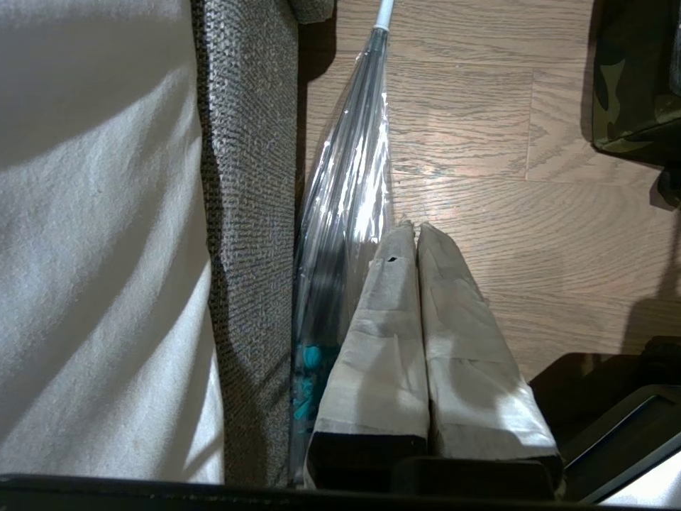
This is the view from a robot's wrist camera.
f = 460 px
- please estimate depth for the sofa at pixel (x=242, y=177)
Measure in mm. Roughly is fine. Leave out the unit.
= 277
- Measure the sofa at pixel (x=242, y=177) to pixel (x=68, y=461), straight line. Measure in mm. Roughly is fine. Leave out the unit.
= 175
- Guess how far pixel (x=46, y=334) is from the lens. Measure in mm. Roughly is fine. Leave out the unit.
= 127
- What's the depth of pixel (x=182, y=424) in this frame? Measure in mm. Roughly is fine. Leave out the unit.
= 204
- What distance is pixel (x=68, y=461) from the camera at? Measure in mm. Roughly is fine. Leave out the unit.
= 142
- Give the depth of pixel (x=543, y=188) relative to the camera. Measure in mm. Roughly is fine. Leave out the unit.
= 534
